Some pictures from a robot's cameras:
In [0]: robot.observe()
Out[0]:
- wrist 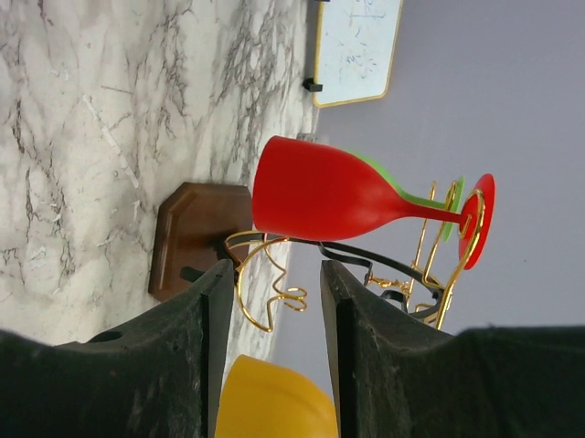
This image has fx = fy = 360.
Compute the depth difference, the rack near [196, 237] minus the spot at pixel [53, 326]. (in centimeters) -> 13.4
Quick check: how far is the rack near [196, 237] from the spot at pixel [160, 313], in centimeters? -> 31.4
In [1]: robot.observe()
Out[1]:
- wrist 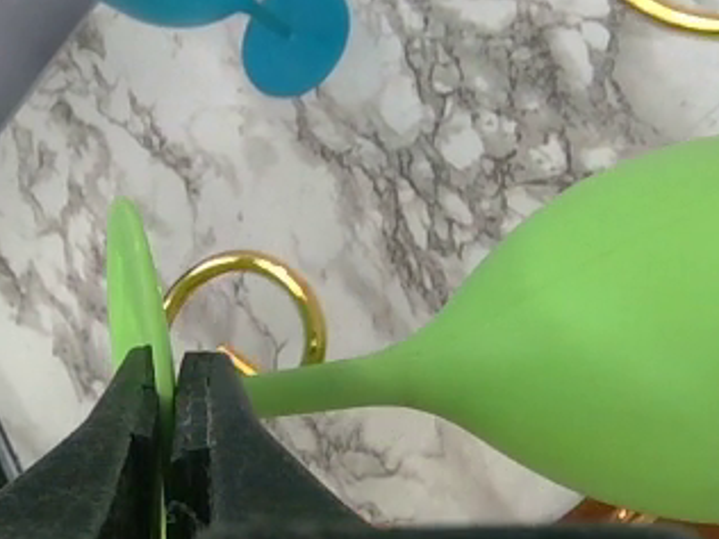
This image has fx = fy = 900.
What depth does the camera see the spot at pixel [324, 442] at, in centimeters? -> 48.0
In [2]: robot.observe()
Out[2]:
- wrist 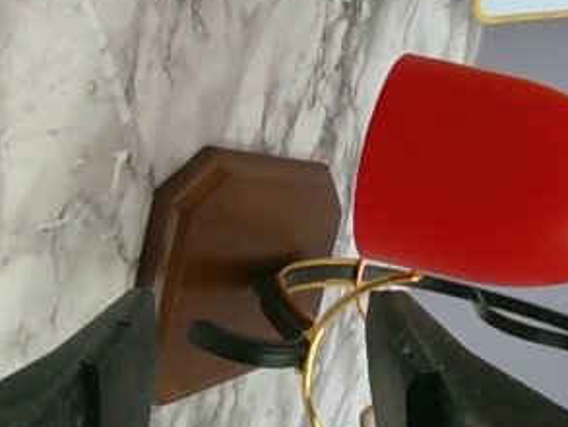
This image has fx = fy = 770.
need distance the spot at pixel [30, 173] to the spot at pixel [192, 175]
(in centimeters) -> 9.9
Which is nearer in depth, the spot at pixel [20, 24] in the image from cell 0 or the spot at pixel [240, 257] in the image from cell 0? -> spot at pixel [20, 24] in the image from cell 0
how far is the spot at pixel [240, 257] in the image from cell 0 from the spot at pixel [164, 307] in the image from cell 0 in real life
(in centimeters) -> 43.2
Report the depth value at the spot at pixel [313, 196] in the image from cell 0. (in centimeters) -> 26.3
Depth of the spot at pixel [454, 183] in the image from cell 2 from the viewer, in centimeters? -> 26.2
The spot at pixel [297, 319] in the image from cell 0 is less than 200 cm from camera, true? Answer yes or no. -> Yes
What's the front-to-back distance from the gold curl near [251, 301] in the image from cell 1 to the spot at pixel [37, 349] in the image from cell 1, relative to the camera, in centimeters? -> 8.0
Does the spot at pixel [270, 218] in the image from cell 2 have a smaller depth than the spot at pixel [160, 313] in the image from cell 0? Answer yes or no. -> No
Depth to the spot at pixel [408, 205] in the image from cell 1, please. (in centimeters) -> 47.9
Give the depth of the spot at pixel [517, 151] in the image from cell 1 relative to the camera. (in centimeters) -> 45.5
